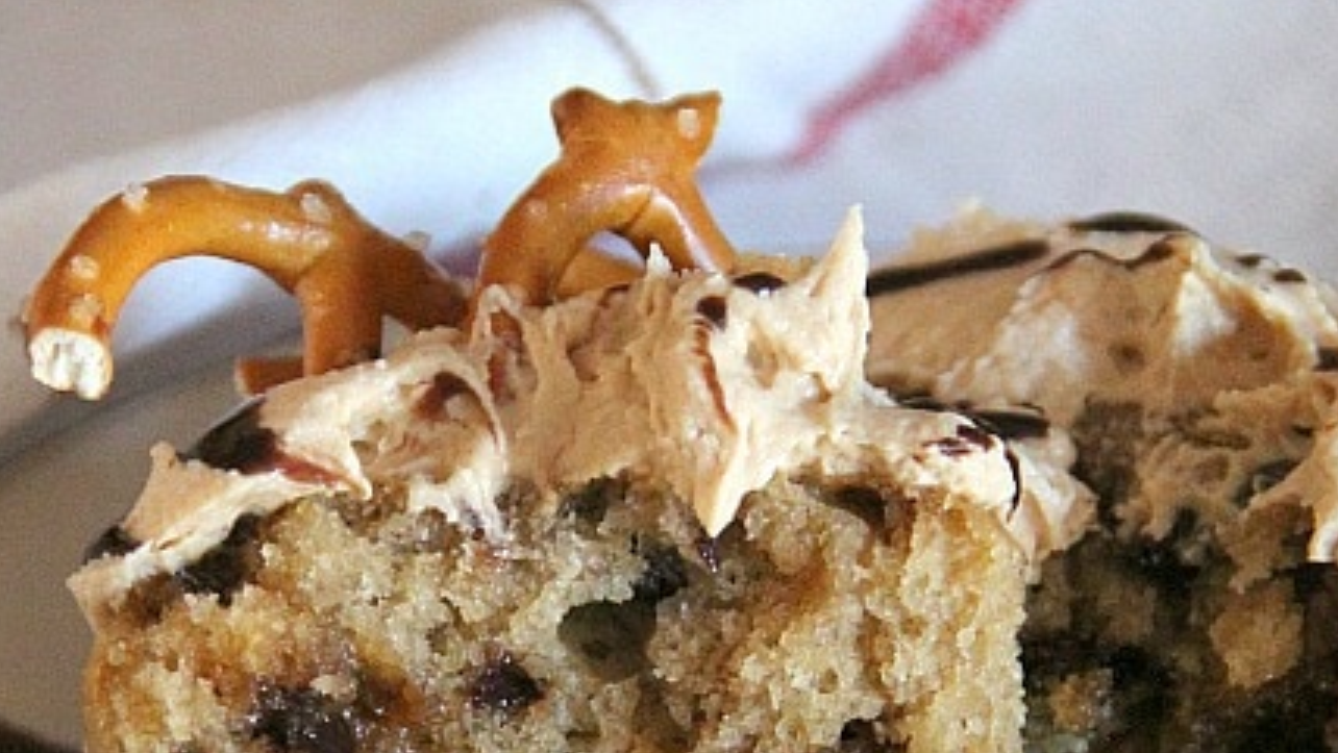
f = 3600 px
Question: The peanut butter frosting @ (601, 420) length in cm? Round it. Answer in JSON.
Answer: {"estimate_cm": 6}

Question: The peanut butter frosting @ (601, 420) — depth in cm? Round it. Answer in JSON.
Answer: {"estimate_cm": 23}

